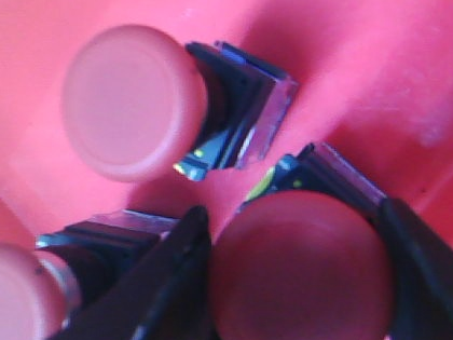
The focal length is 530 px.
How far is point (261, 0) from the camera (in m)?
0.20
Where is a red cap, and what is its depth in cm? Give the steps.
Pixel: (301, 285)
Edge pixels: (209, 281), (392, 281)
Size in pixels = 392 - 209 = 183 px
Physical size ≈ 3.3 cm
Distance from the camera = focal length × physical size / size in pixels = 530 × 3.3 / 183 = 9.6 cm
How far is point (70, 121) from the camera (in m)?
0.13
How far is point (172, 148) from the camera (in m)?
0.13
